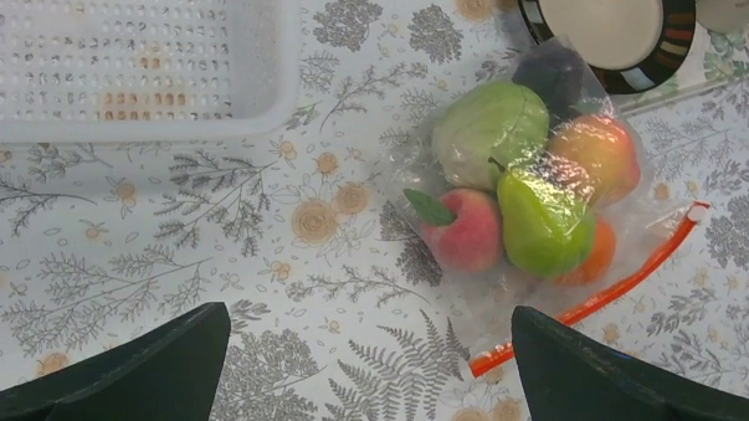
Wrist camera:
My fingers vs the basket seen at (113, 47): how far apart, left to right? Reply in plain English.
=> 8.6 inches left, approximately.
How far left/right must the TCP travel to sit in line with the orange ball seen at (596, 273)? Reply in plain English.
=> That's 8.0 inches right.
how far is the basket in front of gripper along the direction its pointing
Reply in plain English.
=> Approximately 12.3 inches.
